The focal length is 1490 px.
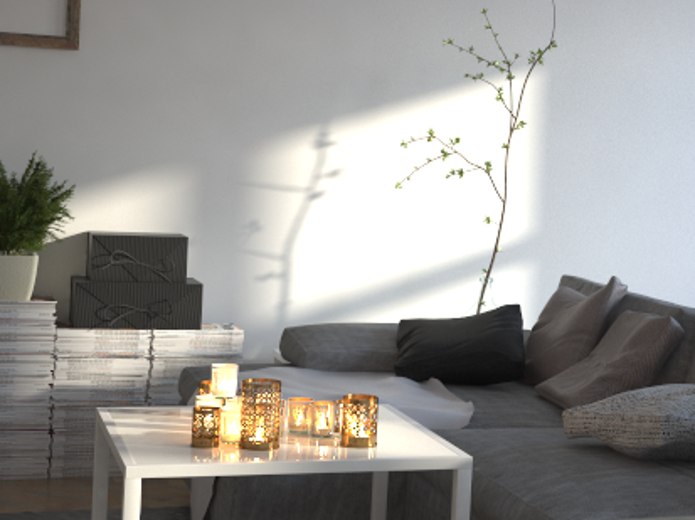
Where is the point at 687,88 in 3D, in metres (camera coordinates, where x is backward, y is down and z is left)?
(-5.91, -0.69, -1.37)

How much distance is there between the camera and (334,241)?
5.61m

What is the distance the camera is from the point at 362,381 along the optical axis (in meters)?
4.56

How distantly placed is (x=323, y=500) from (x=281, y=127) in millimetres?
1914

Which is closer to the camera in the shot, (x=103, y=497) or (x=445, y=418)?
(x=103, y=497)

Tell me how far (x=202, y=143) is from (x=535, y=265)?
4.49 feet

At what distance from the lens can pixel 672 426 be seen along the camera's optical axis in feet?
11.0

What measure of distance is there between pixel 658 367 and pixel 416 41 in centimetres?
194

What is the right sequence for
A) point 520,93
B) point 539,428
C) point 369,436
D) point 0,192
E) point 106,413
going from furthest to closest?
1. point 520,93
2. point 0,192
3. point 539,428
4. point 106,413
5. point 369,436

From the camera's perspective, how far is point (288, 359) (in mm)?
4877

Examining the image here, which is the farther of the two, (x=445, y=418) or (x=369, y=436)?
(x=445, y=418)

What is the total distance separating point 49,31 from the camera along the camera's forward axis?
17.4 ft

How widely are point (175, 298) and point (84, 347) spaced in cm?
34

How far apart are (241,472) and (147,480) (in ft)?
7.19

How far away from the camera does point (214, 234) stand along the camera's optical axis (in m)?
5.50

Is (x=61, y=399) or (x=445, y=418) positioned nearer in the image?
(x=445, y=418)

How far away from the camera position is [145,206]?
543 centimetres

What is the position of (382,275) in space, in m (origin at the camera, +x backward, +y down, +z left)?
(-5.67, 0.06, -0.14)

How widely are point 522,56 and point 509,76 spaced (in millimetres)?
484

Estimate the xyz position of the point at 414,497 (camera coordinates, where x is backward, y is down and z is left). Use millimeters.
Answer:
(-3928, 618, -178)

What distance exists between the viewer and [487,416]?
419 centimetres

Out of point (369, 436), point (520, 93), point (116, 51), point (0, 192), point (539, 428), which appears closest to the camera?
point (369, 436)

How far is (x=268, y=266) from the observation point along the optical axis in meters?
5.56
